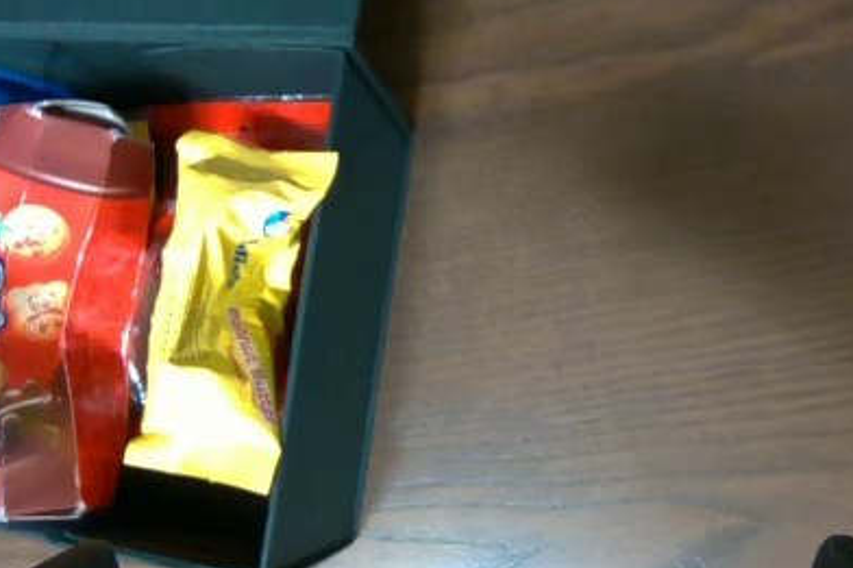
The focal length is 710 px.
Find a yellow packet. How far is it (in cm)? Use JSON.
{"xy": [251, 190], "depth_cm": 23.6}
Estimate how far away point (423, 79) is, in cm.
31.2
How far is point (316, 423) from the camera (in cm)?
24.6
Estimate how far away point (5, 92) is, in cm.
29.0
